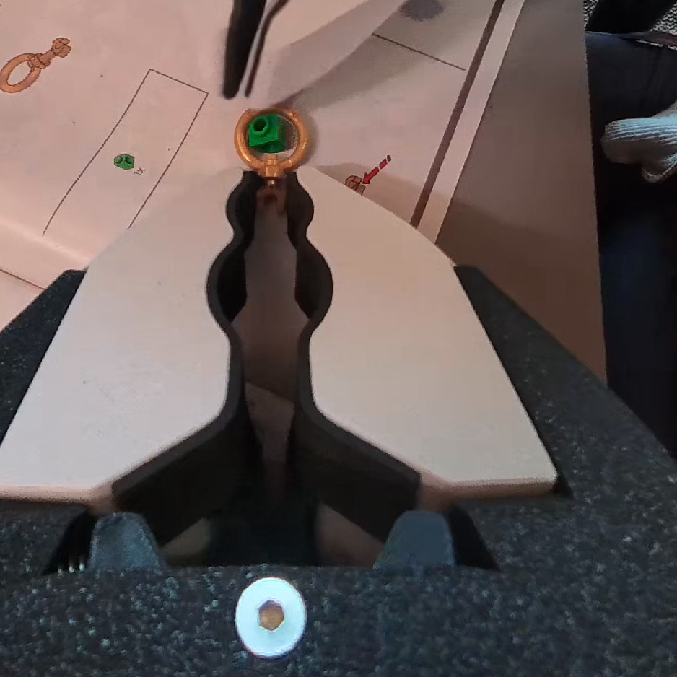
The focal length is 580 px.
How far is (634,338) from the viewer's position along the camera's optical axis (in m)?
0.22

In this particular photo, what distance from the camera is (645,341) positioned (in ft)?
0.70

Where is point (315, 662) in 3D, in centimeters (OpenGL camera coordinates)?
(-0.3, -2.5, -5.4)

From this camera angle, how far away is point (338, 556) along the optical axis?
14.0 cm

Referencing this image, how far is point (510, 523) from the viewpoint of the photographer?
68 mm

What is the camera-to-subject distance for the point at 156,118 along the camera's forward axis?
13.7 centimetres

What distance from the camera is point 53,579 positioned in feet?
0.18

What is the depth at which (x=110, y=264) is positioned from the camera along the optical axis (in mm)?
92

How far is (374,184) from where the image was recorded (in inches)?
5.75

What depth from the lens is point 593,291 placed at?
0.506 ft

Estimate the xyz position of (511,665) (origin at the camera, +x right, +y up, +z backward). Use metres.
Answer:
(0.013, -0.024, -0.055)
